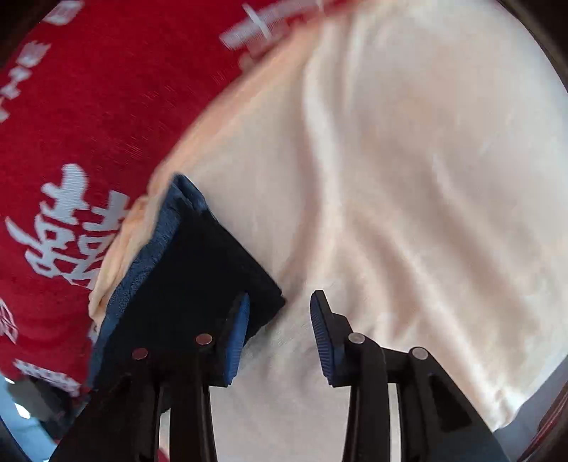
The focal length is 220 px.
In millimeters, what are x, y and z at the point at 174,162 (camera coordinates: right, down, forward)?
(-118, -85, 206)

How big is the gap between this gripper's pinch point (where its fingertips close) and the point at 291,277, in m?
0.059

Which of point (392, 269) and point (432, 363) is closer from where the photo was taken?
point (432, 363)

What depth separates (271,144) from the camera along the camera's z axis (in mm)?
205

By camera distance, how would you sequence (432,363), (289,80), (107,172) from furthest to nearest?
(289,80), (107,172), (432,363)

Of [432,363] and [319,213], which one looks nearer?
[432,363]

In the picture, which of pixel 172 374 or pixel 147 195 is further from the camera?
pixel 147 195

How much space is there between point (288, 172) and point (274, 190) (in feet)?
0.070

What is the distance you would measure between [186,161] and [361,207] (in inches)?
7.31

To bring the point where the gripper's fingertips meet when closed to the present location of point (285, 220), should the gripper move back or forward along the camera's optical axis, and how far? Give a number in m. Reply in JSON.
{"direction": "forward", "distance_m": 0.066}

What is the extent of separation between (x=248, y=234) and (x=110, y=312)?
0.683 feet

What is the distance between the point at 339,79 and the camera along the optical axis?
0.188 meters

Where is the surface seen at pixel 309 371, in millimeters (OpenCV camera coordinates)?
(24, 121, 177)

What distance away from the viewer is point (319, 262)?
0.594ft

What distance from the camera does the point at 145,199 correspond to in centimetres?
21.0

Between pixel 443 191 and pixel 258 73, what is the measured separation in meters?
0.230

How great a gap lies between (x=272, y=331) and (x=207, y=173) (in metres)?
0.176

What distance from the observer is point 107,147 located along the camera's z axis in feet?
0.442

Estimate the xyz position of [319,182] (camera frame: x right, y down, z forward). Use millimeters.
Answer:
(33, -52, 189)

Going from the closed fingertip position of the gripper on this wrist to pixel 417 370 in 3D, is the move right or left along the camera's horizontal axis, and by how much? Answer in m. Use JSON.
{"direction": "right", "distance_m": 0.049}

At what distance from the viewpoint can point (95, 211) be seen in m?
0.163

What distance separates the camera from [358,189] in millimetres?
179

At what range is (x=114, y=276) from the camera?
0.218 meters

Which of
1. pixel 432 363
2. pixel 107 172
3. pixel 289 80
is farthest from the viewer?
pixel 289 80

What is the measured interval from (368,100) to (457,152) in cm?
10.6

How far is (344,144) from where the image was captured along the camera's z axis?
0.608ft

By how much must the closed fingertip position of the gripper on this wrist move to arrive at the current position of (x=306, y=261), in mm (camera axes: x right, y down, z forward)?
(19, -19, 56)
